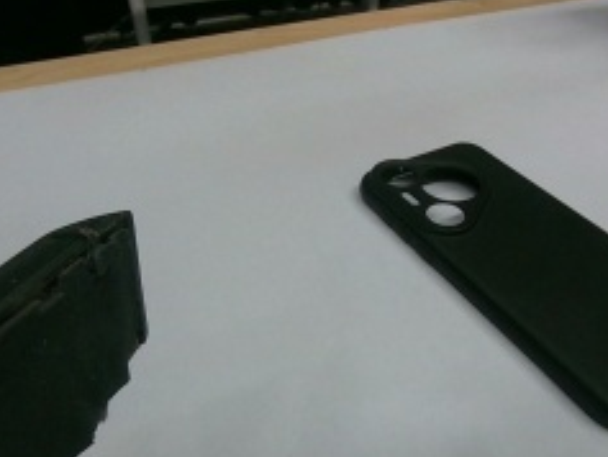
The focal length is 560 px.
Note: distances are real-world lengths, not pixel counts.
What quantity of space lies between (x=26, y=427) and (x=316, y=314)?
159mm

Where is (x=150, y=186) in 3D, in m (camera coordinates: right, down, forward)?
(-0.077, -0.022, 0.291)

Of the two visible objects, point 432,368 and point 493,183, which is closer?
point 432,368

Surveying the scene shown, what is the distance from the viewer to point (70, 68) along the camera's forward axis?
0.45 metres

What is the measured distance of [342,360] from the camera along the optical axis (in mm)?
203

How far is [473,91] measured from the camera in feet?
1.22

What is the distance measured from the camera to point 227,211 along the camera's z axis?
0.897 feet

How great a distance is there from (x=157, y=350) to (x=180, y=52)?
13.07 inches

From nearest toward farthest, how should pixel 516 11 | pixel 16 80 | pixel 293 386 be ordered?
1. pixel 293 386
2. pixel 16 80
3. pixel 516 11

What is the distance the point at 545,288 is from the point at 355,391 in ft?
0.28

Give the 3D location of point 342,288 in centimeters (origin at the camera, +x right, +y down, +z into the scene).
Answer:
(1.6, 2.5, 23.0)

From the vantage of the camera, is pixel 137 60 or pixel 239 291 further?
pixel 137 60

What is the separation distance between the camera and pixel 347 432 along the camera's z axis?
0.18m

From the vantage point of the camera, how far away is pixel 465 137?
32.3 cm

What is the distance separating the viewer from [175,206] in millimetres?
277

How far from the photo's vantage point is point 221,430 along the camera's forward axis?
18.4 cm

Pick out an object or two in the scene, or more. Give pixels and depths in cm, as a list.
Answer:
- black phone case (532, 275): 21.9 cm

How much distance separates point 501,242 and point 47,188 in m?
0.22
